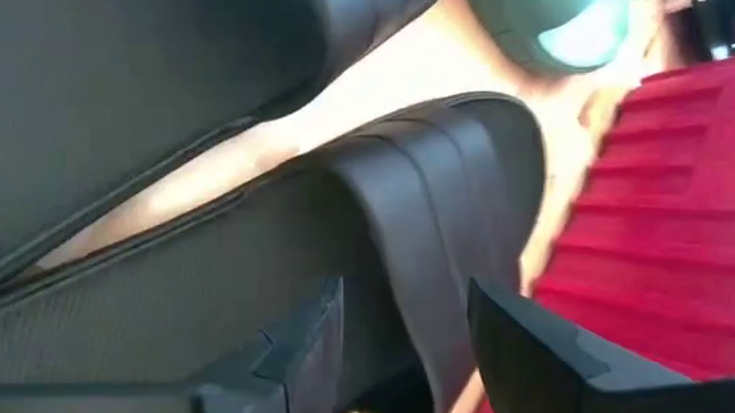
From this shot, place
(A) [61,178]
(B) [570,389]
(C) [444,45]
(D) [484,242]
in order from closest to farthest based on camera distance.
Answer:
1. (B) [570,389]
2. (A) [61,178]
3. (D) [484,242]
4. (C) [444,45]

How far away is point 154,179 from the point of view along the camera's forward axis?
123mm

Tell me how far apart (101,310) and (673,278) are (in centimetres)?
24.0

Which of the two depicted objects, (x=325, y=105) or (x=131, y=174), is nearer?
(x=131, y=174)

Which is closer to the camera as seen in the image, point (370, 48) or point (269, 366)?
point (269, 366)

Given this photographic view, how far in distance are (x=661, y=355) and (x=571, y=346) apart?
163 millimetres

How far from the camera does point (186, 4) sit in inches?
4.85

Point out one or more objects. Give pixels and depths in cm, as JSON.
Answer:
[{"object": "strap", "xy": [442, 232], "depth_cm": 13.5}]

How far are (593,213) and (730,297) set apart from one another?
0.087 meters

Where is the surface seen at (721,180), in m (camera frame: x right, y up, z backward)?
(0.181, 0.013, -0.216)

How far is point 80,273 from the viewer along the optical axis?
11.9 cm

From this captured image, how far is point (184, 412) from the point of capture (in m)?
0.035

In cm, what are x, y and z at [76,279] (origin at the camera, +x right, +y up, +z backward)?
(-8.1, -2.0, -11.8)

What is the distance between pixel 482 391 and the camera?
23.2cm

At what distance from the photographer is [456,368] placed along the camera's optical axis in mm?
139

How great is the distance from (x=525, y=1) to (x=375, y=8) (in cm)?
12.7

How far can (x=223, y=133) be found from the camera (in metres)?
0.131

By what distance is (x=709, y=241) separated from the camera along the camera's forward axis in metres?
0.202
